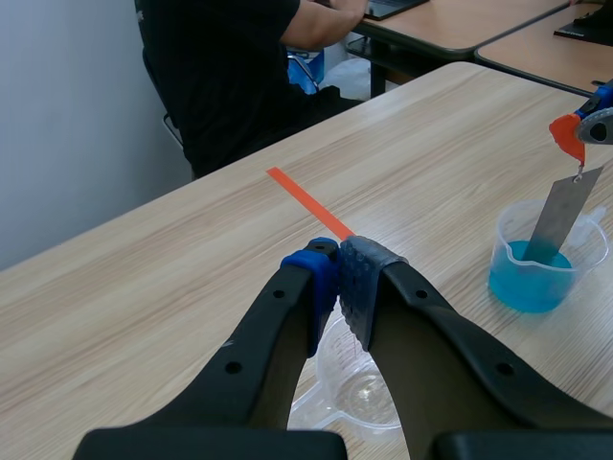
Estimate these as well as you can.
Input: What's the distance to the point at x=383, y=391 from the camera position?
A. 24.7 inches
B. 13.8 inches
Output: B.
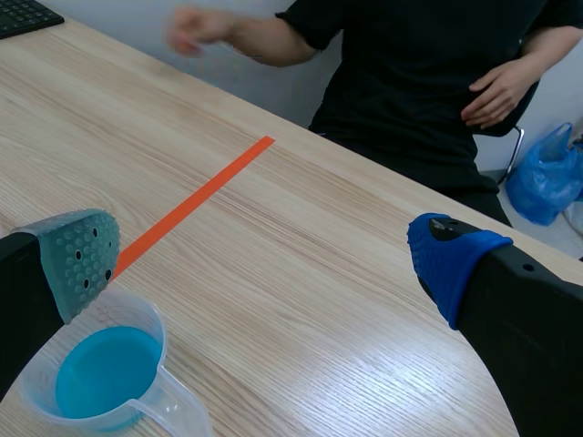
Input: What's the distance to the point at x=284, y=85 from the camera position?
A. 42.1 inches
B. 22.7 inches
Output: A.
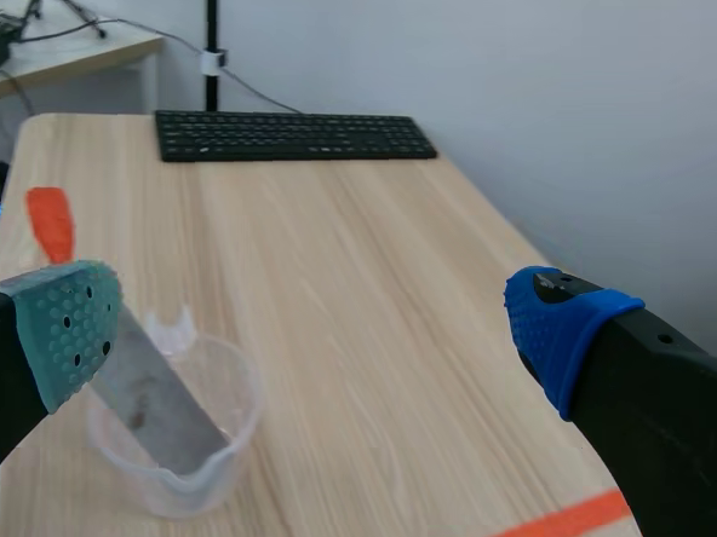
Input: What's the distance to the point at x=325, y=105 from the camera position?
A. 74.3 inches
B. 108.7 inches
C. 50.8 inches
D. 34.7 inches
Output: D.
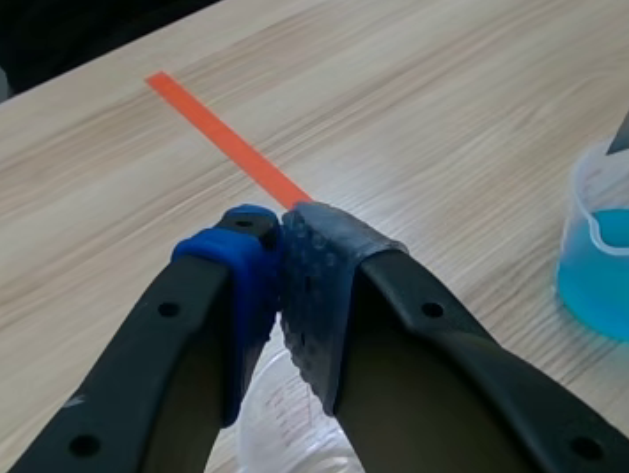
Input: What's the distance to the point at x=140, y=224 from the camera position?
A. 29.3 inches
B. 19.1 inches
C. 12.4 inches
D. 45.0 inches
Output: B.
